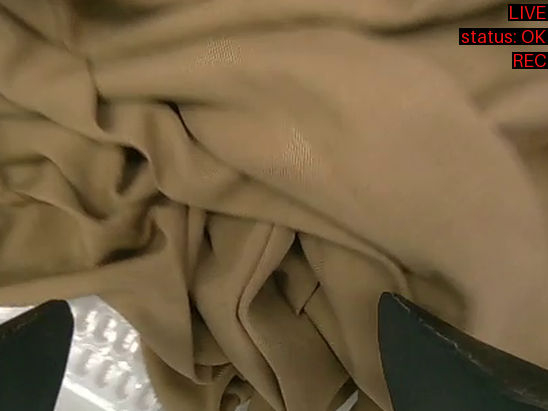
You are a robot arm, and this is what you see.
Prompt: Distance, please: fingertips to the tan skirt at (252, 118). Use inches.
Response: 2.1 in in a straight line.

